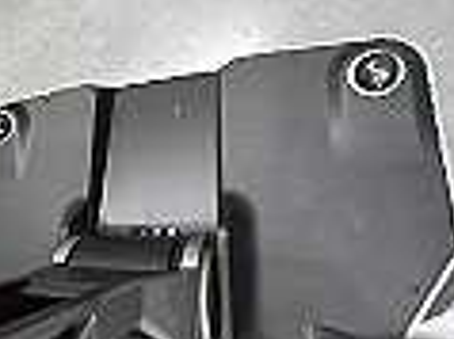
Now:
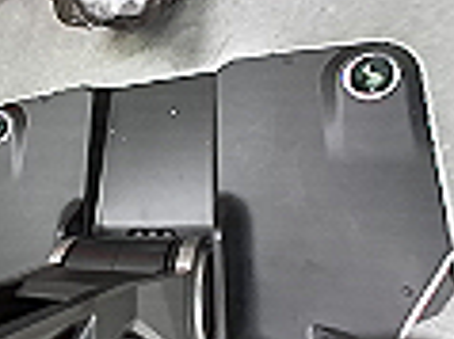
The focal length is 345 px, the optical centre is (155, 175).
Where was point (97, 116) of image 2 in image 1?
[100, 115]
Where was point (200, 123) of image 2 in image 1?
[203, 122]
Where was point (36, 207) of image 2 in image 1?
[40, 206]
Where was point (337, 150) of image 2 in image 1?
[342, 148]
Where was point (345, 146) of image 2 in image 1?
[350, 144]
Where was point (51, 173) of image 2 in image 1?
[55, 172]
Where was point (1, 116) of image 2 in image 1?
[5, 115]
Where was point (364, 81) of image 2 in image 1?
[369, 78]
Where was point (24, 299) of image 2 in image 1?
[28, 297]
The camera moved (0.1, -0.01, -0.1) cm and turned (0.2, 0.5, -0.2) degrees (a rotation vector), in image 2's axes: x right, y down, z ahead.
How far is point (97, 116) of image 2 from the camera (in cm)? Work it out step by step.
Match in image 1: (100, 115)
Lens distortion: small
Without the rotation = (100, 115) rotated by (-0.2, -0.5, 0.2) degrees = (97, 116)
Shift in x = 97 − 97 = 0 px, too small to triangulate
Depth by eye ≈ 54.3 cm
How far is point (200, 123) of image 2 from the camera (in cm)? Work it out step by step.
Match in image 1: (203, 122)
Lens distortion: small
Without the rotation = (203, 122) rotated by (-0.2, -0.5, 0.2) degrees = (200, 123)
Shift in x = 200 − 200 = 0 px, too small to triangulate
Depth by eye ≈ 50.3 cm
